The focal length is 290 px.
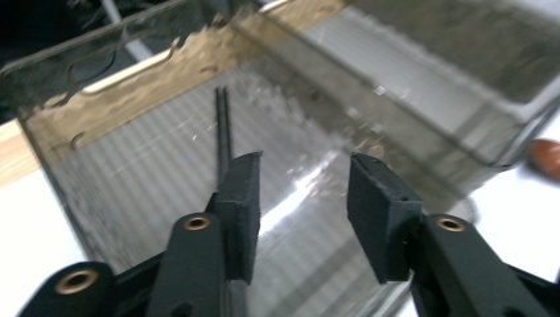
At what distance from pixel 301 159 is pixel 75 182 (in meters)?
0.167

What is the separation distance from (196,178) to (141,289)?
0.571ft

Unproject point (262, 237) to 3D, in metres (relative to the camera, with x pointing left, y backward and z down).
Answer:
(0.012, -0.208, 0.057)

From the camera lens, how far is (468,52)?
282 millimetres

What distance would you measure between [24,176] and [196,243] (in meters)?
0.254

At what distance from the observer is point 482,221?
0.215 metres

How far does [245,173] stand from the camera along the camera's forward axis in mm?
91

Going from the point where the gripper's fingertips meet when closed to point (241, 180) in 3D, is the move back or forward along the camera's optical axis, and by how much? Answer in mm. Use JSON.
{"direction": "back", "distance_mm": 25}

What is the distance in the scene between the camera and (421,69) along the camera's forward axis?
1.000ft

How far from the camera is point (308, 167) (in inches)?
9.41

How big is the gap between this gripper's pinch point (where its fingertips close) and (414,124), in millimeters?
101

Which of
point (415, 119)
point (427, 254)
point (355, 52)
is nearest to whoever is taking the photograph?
point (427, 254)

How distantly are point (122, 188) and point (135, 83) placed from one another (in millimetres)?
97

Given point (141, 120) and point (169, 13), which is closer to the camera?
point (169, 13)

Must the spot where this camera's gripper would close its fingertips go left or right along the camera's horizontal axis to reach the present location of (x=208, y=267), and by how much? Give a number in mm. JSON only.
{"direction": "left", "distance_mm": 25}

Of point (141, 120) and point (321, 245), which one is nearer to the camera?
point (321, 245)

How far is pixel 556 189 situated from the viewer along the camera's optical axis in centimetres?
23.0

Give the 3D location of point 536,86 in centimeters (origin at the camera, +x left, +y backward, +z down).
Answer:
(-23.6, -26.0, -6.6)

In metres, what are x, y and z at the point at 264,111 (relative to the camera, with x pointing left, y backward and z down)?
(0.013, -0.263, -0.043)

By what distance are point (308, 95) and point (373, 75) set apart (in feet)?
0.454

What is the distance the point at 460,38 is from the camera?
28.1 centimetres

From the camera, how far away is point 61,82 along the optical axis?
221 millimetres

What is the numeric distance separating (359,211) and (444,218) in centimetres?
2.7

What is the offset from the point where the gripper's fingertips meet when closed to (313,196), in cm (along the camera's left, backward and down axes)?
(-1.7, -11.3, 2.3)

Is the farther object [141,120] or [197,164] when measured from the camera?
[141,120]

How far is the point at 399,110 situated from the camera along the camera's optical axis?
180 millimetres

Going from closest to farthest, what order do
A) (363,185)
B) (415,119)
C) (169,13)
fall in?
(363,185) → (415,119) → (169,13)
